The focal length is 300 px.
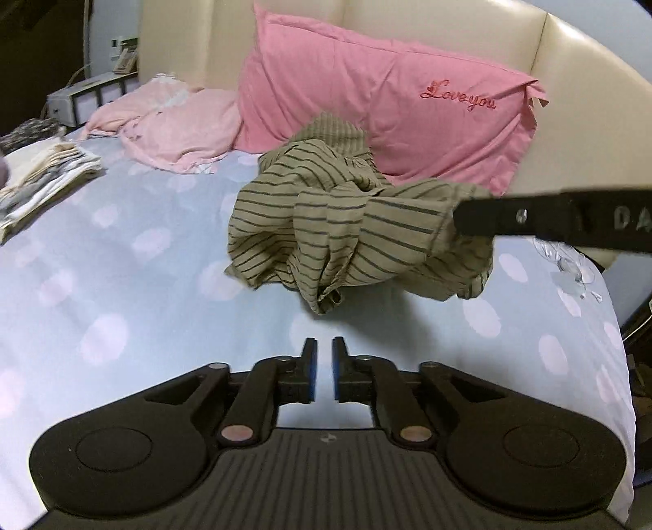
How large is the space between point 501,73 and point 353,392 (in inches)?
25.62

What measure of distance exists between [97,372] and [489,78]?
2.627ft

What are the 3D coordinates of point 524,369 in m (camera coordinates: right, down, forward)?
(0.284, 0.144, 0.358)

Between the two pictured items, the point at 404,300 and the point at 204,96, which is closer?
the point at 404,300

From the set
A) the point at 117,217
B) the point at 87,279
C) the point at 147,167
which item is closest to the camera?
the point at 87,279

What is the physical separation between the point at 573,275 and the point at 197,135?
0.950m

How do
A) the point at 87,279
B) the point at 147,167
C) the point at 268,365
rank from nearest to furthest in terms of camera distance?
the point at 268,365, the point at 87,279, the point at 147,167

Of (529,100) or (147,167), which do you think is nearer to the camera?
(529,100)

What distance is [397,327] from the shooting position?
39.0cm

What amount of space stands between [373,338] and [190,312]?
238 mm

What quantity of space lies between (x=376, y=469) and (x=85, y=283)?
49.1cm

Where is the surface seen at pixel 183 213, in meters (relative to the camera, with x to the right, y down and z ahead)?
(-0.267, -0.106, 0.496)

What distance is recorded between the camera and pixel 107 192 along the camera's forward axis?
0.507 m

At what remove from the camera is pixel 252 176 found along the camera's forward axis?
59.9 cm

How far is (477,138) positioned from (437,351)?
16.18 inches

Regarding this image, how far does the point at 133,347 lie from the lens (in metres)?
0.308

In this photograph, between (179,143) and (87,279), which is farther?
(179,143)

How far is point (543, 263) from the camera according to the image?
1.795 ft

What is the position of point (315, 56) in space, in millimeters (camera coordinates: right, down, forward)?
(-34, -501, 577)

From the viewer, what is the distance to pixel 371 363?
102 mm

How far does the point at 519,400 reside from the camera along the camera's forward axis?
2.50 inches

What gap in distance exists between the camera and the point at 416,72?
0.507 meters

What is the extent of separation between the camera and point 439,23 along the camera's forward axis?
1.550 feet
